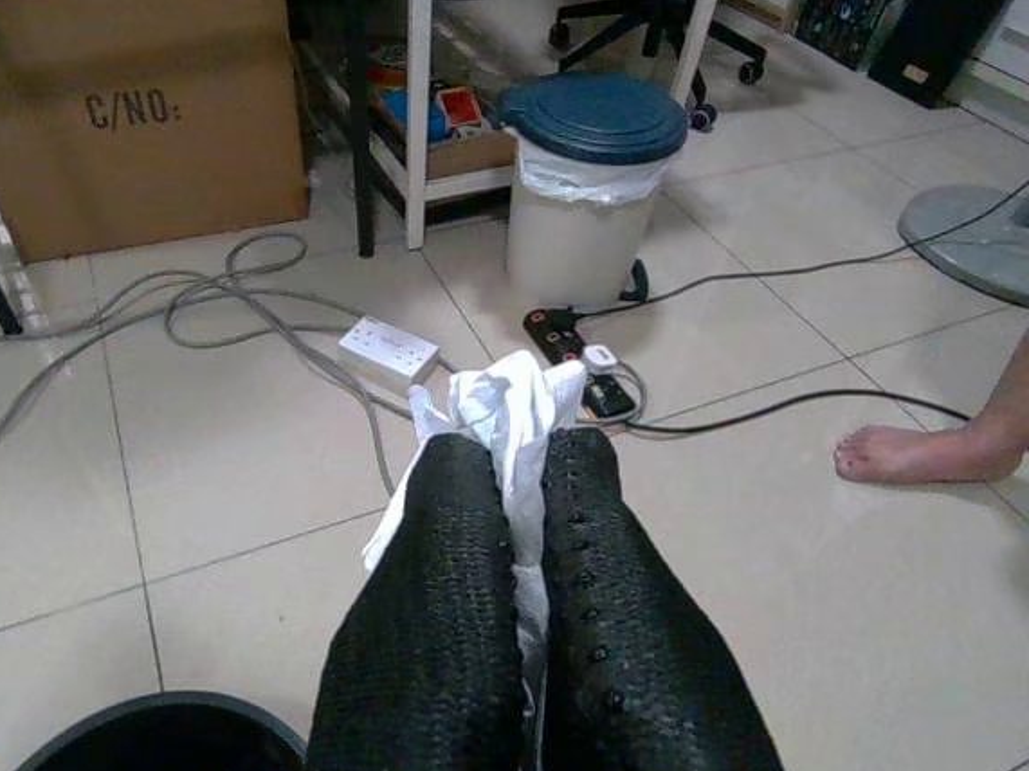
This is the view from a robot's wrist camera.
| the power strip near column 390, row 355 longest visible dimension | 0.141 meters |
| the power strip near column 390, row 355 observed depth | 1.088 meters |
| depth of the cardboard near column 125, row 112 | 1.113 meters |
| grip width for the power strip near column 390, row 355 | 0.090 meters |
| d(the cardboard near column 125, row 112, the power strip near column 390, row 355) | 0.557 meters |
